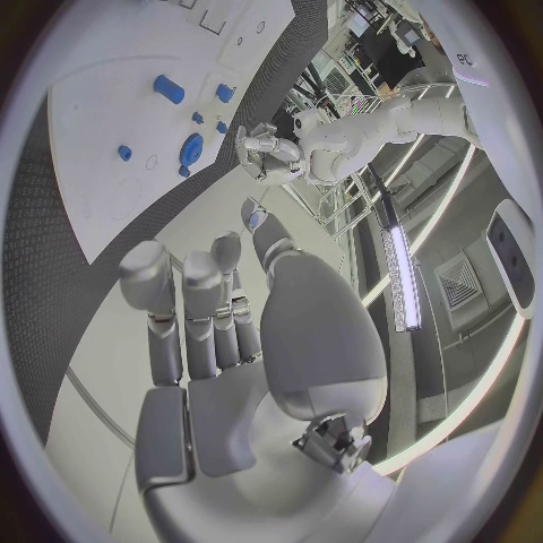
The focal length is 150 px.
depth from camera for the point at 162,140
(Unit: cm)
The distance from the camera to the point at 162,140 is 17.9 cm.
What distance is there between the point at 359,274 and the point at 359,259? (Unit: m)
The 3D distance between the point at 359,274 and the point at 359,259 comes to 0.291 m.
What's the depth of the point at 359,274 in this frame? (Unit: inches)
Relative to the camera, the point at 359,274 sits at a depth of 92.7 in.
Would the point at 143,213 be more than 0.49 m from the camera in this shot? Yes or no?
no
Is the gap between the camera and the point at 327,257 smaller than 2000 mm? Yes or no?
yes
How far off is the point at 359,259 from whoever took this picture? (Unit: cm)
Seen from the camera, the point at 359,259 lies at a depth of 251.6 cm.
